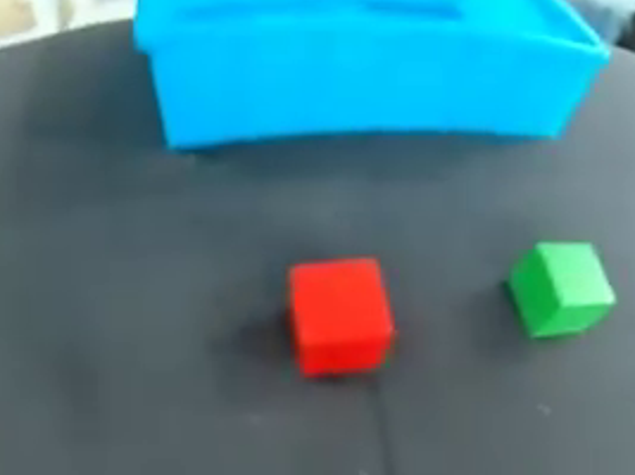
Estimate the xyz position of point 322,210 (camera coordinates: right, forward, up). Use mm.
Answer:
(2, 225, 12)

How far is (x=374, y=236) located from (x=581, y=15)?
6.075 feet

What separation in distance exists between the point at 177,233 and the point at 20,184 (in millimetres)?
97

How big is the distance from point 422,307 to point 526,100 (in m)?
0.137

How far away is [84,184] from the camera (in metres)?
0.227

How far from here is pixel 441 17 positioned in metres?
0.349

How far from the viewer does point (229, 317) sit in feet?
0.623

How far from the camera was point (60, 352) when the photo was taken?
0.175 m

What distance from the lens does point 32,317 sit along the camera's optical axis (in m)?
0.183

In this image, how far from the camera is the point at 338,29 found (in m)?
0.201

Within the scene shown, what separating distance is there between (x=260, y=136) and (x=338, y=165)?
4.2 cm

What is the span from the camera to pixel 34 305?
7.33 inches

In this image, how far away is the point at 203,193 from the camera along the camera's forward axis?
0.226 metres

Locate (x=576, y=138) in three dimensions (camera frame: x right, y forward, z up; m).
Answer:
(0.161, 0.287, 0.072)

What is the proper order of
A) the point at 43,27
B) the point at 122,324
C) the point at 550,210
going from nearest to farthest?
the point at 122,324 < the point at 550,210 < the point at 43,27

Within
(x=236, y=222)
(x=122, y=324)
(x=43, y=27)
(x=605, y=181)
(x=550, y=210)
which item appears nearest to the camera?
(x=122, y=324)

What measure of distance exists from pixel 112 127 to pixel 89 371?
0.458 ft

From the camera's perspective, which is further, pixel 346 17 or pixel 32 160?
pixel 32 160

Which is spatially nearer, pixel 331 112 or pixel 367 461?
pixel 367 461

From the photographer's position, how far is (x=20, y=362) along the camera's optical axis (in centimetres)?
17.0

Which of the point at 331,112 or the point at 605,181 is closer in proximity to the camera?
the point at 331,112

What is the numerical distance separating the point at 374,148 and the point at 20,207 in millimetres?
177

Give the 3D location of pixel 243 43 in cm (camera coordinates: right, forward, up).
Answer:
(-3.0, 19.9, 8.3)
